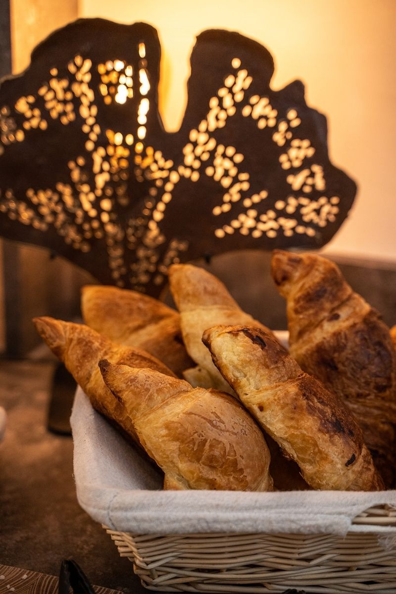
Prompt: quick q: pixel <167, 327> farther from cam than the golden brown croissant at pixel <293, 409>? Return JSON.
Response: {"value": true}

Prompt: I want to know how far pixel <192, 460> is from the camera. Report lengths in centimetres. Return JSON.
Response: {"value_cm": 51.3}

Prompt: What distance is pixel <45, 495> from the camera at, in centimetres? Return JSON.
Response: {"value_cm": 65.1}

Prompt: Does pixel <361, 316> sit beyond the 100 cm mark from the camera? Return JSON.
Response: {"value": false}

